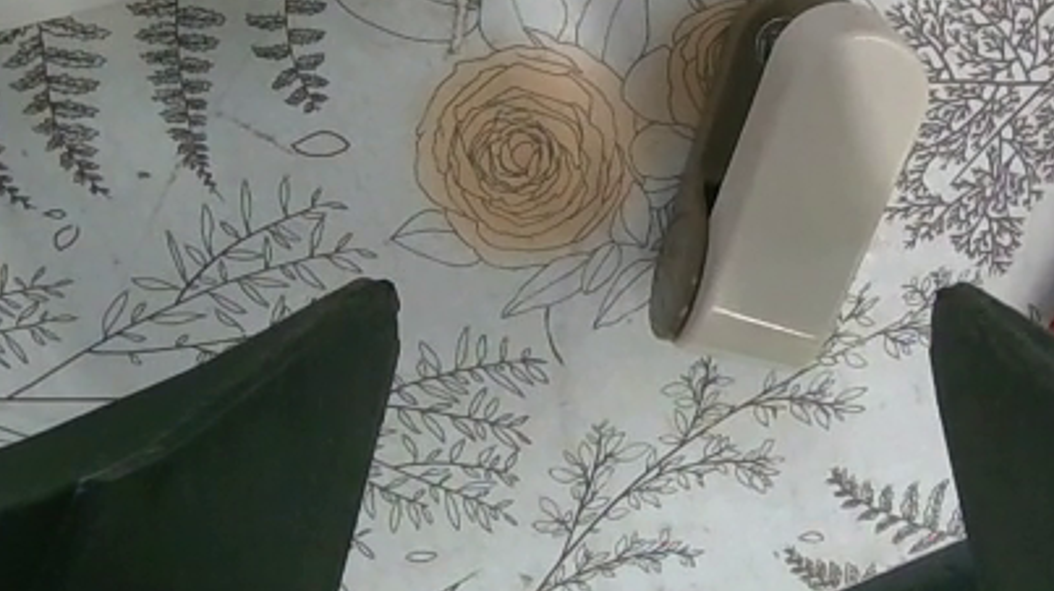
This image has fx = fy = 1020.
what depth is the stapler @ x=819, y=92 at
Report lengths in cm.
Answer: 14.8 centimetres.
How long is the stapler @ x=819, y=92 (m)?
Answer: 0.059 metres.
